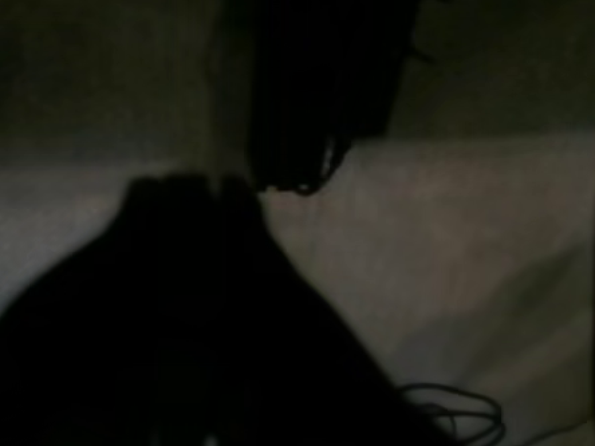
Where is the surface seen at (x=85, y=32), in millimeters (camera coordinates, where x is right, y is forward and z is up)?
(-173, 579, 154)

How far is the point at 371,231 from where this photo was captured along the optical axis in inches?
32.03

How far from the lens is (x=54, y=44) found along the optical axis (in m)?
0.581

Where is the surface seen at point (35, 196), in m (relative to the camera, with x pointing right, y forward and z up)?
(-0.254, 0.678, 0.027)

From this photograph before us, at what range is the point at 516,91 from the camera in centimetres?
72.6

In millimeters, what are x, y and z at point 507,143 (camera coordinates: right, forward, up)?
(199, 767, 76)

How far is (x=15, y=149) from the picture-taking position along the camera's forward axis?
2.099 ft

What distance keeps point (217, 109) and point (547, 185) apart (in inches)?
14.52

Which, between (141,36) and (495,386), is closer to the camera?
(141,36)

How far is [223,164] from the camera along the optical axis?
2.251 ft

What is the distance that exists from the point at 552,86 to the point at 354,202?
20.9cm

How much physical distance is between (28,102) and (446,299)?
0.540m

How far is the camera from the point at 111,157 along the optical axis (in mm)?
662

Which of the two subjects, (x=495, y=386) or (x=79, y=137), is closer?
(x=79, y=137)

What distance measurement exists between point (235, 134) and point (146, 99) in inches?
3.43

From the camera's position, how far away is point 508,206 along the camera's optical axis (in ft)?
2.702

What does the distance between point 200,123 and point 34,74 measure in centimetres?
15.0

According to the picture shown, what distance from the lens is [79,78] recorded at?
605mm

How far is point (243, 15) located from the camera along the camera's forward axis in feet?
1.946

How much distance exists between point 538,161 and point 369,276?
21.2 centimetres
